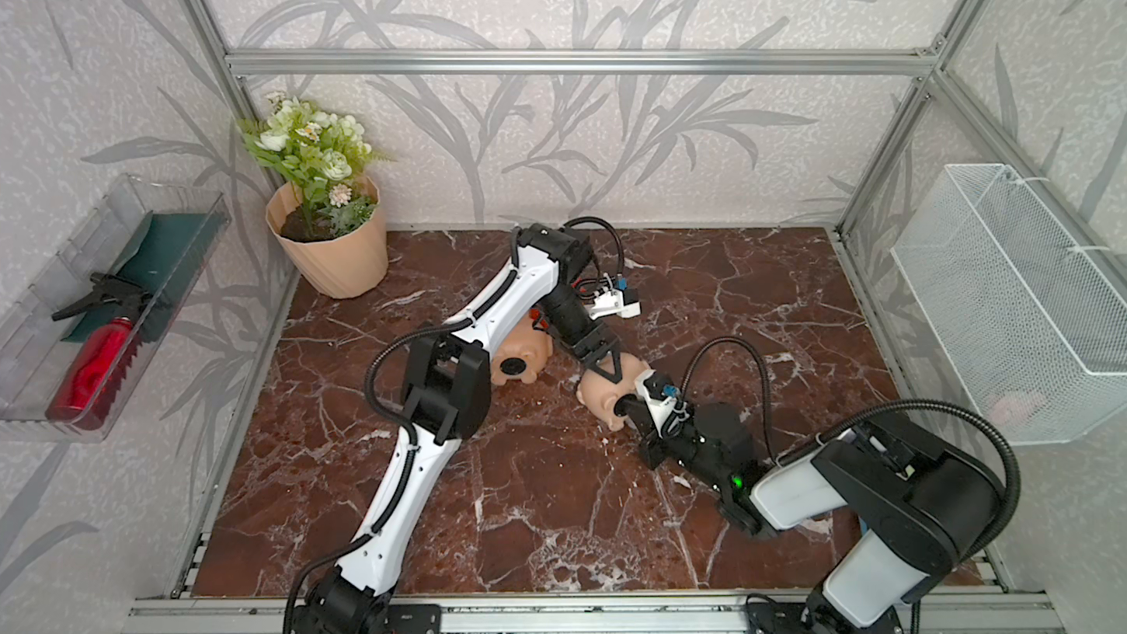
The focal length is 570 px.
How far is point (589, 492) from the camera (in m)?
0.88
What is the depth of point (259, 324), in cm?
112.4
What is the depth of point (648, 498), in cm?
86.9
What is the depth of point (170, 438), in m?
0.86
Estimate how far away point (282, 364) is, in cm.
102.1
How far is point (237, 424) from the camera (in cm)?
99.7
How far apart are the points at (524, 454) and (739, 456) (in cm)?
35.3
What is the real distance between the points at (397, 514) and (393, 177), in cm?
72.1
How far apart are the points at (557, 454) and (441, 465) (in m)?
0.28
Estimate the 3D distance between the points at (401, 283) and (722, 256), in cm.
66.0
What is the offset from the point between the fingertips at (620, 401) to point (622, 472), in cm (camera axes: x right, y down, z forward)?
0.2, 11.0, -0.3
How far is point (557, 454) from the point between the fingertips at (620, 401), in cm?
13.5
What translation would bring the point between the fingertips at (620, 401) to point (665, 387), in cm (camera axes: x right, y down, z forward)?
4.4, -4.6, -12.6
